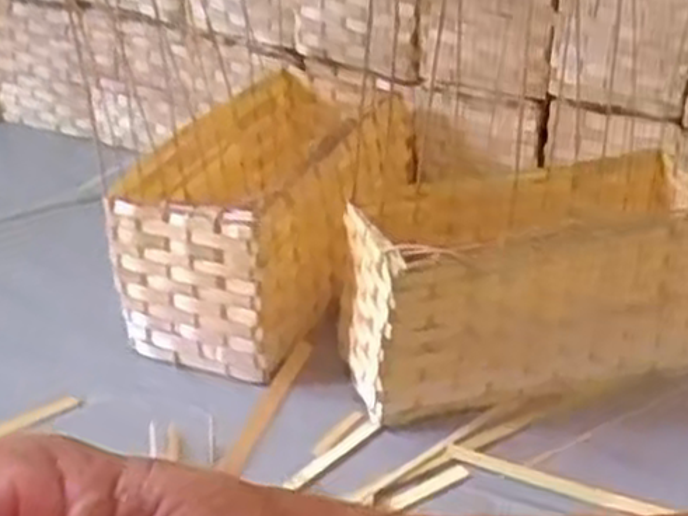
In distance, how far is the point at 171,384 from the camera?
1278 millimetres

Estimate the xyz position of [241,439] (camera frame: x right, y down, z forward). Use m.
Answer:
(-0.112, 0.206, 1.244)

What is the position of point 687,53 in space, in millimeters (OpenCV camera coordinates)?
(429, -258, 1291)

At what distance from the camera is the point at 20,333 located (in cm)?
133.0

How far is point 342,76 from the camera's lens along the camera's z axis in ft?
5.096

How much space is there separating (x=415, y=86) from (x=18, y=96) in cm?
74.4

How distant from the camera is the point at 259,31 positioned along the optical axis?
1.595 m

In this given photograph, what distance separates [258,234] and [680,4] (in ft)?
1.935

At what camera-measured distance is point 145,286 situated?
4.167 feet

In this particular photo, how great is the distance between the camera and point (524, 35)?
4.602 ft

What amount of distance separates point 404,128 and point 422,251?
0.480 m

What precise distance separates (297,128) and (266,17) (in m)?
0.163

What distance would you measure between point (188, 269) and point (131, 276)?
8.3 centimetres

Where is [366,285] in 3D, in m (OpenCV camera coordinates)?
(0.026, 0.030, 1.179)

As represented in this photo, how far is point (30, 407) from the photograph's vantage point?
4.097ft

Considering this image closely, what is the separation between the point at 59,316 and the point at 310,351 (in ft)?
0.998

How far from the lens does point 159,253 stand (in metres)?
1.238

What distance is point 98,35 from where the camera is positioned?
1.745 metres
